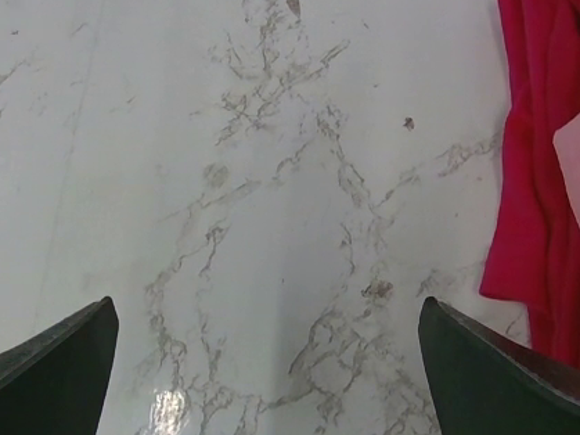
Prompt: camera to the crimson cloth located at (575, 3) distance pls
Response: 21.6 centimetres

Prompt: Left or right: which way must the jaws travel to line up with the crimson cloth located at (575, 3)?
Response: right

